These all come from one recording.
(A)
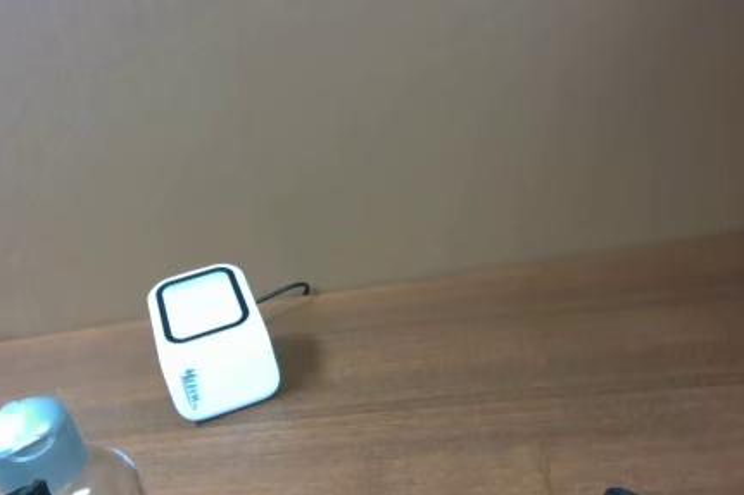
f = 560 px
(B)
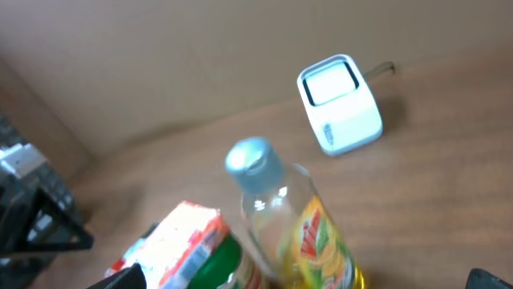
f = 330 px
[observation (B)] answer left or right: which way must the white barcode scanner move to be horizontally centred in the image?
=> left
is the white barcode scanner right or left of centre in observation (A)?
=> left
